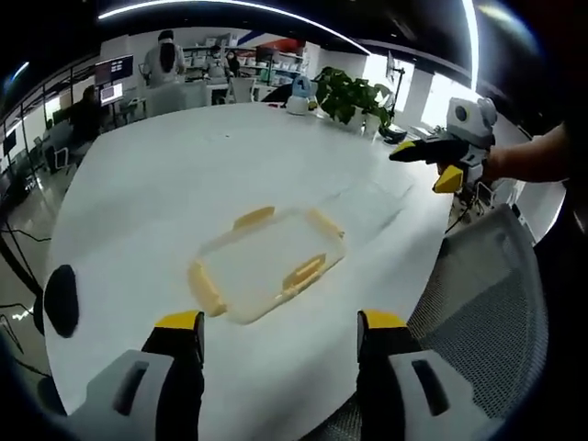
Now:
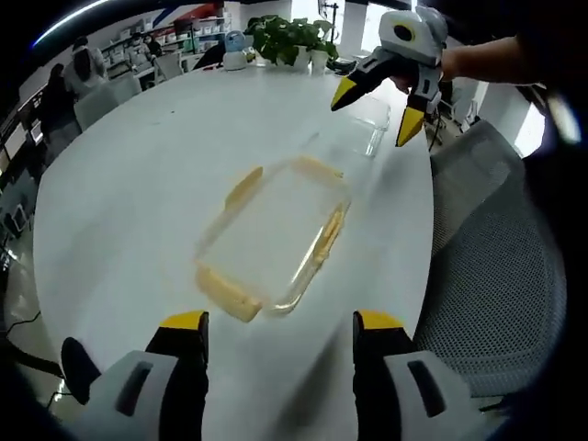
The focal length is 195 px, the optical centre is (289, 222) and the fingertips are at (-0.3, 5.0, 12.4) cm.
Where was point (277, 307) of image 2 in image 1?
[240, 315]
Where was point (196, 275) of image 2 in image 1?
[189, 267]
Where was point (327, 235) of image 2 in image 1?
[301, 276]
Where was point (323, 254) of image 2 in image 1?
[294, 290]
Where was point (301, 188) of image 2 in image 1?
[301, 235]
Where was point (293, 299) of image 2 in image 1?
[254, 315]
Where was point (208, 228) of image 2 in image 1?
[214, 238]
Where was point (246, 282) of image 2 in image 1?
[221, 287]
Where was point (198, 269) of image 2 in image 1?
[193, 264]
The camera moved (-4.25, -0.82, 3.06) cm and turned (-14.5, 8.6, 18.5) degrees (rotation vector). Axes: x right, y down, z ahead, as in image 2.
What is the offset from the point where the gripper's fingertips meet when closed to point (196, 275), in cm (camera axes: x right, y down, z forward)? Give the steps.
In image 1: (189, 267)
Lens distortion: significant, but it mostly cancels in the depth
Corrected for the turn = (189, 267) rotated by (14.5, -8.6, -18.5) degrees = (168, 254)
Shift in x = 168 − 196 = -28 px
Pixels from centre = 168 − 289 = -121 px
Depth = (focal length × move right − pixels from centre × move ahead) / shift = (195 × (-4.25) − (-121) × 3.06) / (-28) = (-828.75 − (-370.26)) / (-28) = -458.49 / (-28) = 16.4 cm
Right of the camera ≈ -8.8 cm
Down from the camera ≈ 5.0 cm
Offset = (right, down, depth) − fingertips = (-8.8, 5.0, 16.4) − (-0.3, 5.0, 12.4) = (-8.5, 0.0, 4.0) cm
Between the fingers? no
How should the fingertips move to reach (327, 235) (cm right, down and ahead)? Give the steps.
In image 1: (301, 276)
Lens distortion: small
Corrected for the turn = (301, 276) rotated by (14.5, -8.6, -18.5) degrees = (280, 224)
Shift in x = 280 − 327 = -47 px
Pixels from centre = 280 − 289 = -9 px
Depth = (focal length × move right − pixels from centre × move ahead) / shift = (195 × (-4.25) − (-9) × 3.06) / (-47) = (-828.75 − (-27.54)) / (-47) = -801.21 / (-47) = 17.0 cm
Right of the camera = (x − centre x) × depth / focal length = (327 − 289) × 17.0 / 195 = 3.3 cm
Down from the camera = (y − centre y) × depth / focal length = (235 − 222) × 17.0 / 195 = 1.1 cm
Offset = (right, down, depth) − fingertips = (3.3, 1.1, 17.0) − (-0.3, 5.0, 12.4) = (3.6, -3.9, 4.6) cm
Between the fingers? no
